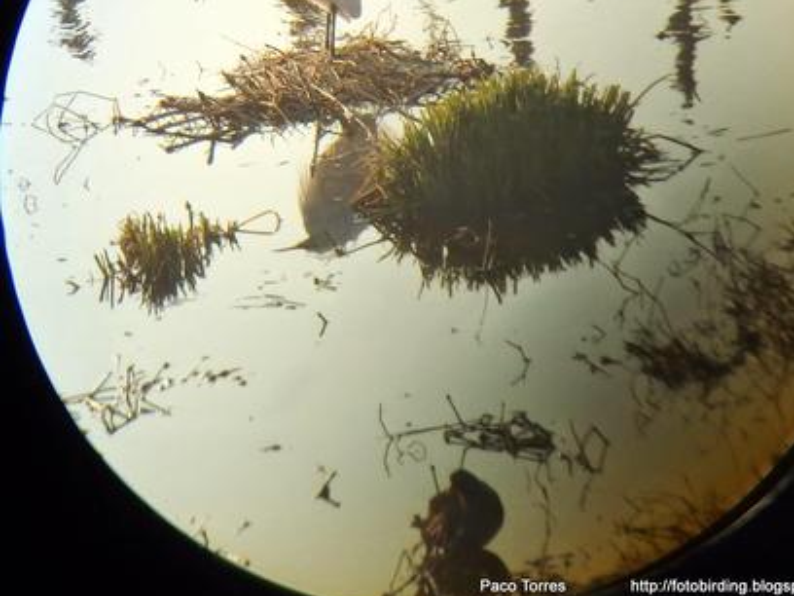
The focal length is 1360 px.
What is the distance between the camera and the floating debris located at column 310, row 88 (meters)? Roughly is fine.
Around 3.7 m
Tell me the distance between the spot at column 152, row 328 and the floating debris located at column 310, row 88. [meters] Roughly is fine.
Around 0.8 m
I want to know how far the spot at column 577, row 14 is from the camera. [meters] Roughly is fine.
Around 3.7 m
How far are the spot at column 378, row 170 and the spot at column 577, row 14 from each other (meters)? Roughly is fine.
Around 0.7 m
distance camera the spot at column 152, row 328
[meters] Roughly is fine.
Around 3.7 m
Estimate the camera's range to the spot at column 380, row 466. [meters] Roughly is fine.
Around 3.7 m
